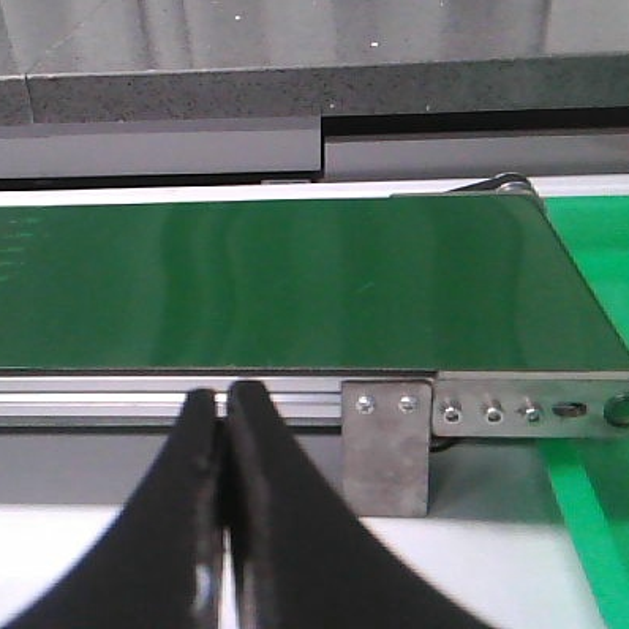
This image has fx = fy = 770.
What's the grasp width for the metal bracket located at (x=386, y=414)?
Approximately 33 millimetres

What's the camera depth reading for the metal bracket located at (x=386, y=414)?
Approximately 300 millimetres

